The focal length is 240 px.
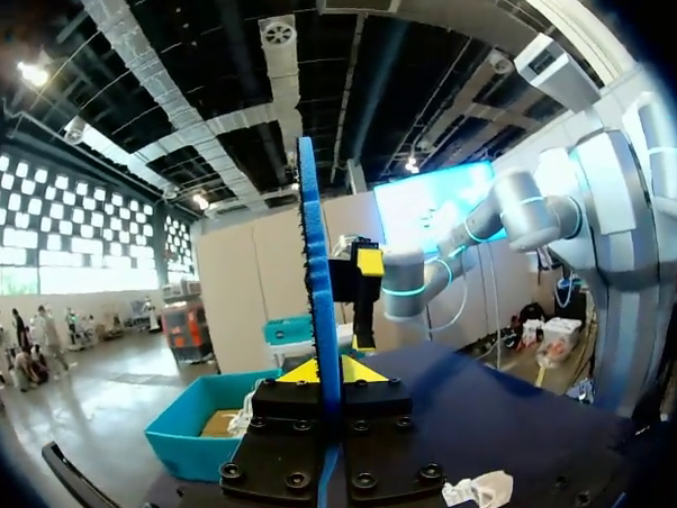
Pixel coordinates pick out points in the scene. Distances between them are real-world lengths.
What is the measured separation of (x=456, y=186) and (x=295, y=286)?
5.690 feet

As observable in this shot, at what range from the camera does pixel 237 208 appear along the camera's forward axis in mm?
7391

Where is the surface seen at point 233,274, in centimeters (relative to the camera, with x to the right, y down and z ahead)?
(-112.9, 21.5, 237.5)

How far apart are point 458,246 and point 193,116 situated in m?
4.73

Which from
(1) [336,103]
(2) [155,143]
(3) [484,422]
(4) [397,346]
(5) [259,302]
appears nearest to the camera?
(3) [484,422]

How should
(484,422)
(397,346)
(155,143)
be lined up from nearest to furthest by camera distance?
(484,422)
(397,346)
(155,143)

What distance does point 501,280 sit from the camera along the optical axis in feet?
7.33

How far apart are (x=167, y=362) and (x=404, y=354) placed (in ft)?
15.81

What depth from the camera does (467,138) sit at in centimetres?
535.9

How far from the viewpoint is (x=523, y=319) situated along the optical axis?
2.02 meters

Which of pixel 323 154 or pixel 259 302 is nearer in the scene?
pixel 259 302

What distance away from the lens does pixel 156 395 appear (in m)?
2.08

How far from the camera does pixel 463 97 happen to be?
12.606 feet

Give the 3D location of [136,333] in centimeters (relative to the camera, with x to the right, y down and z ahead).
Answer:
(-599.0, 225.8, 484.4)

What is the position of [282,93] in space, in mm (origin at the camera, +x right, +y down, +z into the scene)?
(-991, -2918, 3517)

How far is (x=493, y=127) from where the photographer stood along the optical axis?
4.74 metres

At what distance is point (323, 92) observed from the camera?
412.1 cm

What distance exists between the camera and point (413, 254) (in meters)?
0.49

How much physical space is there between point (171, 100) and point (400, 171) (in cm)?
671.6

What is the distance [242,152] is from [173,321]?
14.390ft

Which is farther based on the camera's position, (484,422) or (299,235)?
(299,235)

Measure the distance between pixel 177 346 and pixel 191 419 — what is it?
154.50 inches

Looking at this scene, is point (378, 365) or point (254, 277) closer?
point (378, 365)
